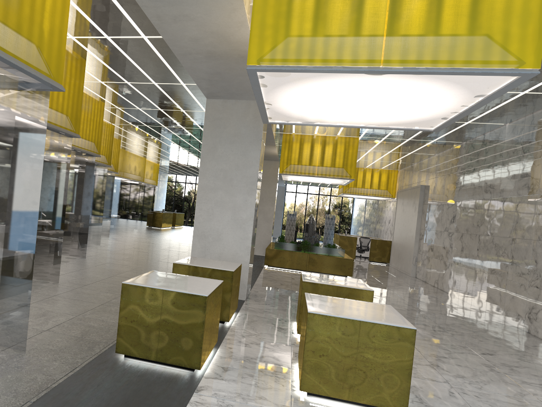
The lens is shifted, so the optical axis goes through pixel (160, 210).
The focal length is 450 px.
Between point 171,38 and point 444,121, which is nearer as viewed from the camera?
point 444,121

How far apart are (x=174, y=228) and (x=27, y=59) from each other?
4005 centimetres

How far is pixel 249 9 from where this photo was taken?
7097mm

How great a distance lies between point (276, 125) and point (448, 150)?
7.89 meters

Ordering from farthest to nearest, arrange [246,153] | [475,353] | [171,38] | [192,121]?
[192,121] > [246,153] > [475,353] > [171,38]

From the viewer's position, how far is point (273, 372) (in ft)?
22.4

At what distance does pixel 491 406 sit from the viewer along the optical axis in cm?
635

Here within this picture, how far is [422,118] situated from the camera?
7.30 meters

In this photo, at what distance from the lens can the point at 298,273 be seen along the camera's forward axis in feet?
63.1

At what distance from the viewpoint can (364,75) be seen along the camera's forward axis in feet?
17.9

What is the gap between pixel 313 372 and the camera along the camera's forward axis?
19.3 ft

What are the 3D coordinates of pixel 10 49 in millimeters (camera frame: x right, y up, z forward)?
(-1795, 1931, 5412)

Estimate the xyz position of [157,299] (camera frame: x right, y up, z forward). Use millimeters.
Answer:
(-52, -1283, 6499)

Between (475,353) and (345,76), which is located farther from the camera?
(475,353)

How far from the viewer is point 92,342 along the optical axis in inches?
289

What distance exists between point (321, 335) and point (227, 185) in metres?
6.82

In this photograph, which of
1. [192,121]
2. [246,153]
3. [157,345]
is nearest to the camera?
[157,345]

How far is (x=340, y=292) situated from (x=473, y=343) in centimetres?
393

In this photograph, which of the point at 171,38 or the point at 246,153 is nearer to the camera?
the point at 171,38

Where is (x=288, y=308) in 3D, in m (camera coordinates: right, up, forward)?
(3.28, -2.53, 11.69)

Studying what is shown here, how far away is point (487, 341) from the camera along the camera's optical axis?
33.6 ft

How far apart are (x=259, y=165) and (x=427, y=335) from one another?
221 inches

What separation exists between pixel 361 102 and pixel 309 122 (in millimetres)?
1796
